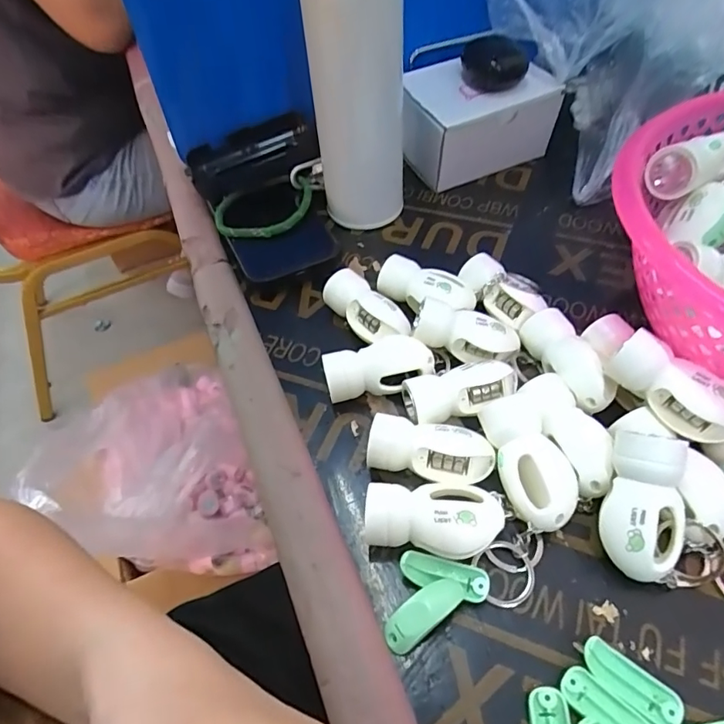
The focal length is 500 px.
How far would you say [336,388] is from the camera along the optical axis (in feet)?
0.980

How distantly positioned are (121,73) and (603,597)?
82.7 centimetres

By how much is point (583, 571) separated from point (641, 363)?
0.352 ft

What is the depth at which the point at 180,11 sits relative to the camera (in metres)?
0.329

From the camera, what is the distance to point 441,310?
0.990 feet

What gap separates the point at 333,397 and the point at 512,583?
0.138 m

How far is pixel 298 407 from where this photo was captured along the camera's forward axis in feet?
1.022

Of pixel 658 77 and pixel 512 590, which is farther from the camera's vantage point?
pixel 658 77

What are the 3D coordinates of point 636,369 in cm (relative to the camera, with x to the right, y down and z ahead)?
(14.1, 0.4, 25.6)

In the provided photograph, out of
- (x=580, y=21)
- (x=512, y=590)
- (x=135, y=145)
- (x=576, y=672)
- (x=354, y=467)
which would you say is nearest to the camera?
(x=576, y=672)

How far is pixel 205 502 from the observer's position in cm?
79.6

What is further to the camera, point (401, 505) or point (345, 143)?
point (345, 143)

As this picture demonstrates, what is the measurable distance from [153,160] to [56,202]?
0.572ft

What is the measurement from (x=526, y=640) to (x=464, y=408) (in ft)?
0.382

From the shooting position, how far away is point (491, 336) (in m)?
0.300

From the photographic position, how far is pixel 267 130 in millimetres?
424

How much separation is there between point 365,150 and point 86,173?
26.34 inches

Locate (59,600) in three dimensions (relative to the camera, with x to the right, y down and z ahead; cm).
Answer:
(-12.8, 10.1, 21.1)

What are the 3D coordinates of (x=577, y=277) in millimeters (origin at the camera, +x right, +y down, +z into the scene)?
(157, -62, 363)

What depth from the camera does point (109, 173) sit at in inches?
33.58

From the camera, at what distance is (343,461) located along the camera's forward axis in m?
0.287

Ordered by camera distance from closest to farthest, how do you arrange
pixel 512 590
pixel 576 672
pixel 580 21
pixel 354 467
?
pixel 576 672
pixel 512 590
pixel 354 467
pixel 580 21

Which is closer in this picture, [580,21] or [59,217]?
[580,21]
